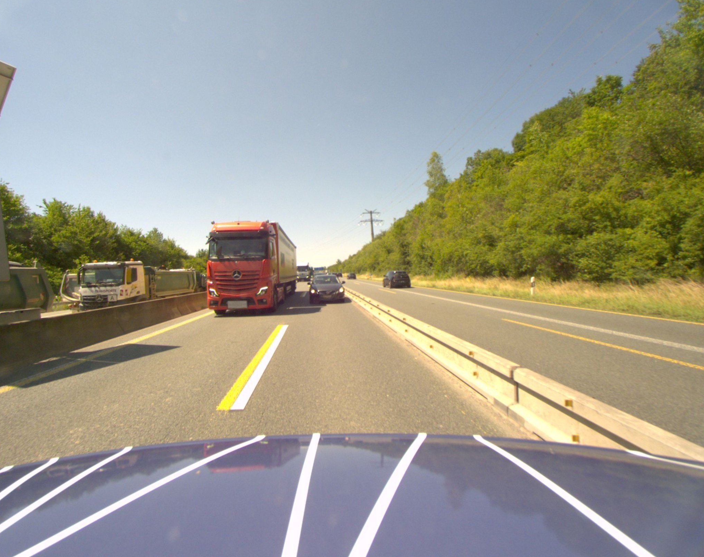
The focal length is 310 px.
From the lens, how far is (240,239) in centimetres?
1151

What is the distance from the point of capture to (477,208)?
128ft

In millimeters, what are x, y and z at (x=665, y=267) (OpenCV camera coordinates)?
(11534, -404, 13194)

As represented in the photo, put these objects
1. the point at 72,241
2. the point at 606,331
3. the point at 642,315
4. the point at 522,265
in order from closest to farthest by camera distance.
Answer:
1. the point at 606,331
2. the point at 642,315
3. the point at 522,265
4. the point at 72,241

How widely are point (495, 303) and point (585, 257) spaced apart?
5.18 m

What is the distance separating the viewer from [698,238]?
11.9 meters

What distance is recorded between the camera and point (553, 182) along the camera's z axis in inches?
826

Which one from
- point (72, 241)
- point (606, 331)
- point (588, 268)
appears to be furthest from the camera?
point (72, 241)

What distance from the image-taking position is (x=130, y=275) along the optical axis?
14.0 meters

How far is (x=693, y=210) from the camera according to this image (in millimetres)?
12669

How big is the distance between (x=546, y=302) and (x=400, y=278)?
11.7 meters

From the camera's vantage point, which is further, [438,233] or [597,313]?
[438,233]

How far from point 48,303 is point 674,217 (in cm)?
2251

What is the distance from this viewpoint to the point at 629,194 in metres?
18.4

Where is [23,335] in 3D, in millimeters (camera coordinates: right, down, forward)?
(-6574, 1137, 5533)

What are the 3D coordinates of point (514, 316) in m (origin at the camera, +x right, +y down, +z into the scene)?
(5.25, 1.24, 11.12)

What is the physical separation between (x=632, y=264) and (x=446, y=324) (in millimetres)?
9960

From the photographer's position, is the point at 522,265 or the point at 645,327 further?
the point at 522,265

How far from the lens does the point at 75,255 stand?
37658mm

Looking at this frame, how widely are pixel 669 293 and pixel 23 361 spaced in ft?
55.6

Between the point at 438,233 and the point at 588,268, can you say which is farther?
the point at 438,233

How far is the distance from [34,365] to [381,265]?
209ft

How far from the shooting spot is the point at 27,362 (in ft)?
17.9
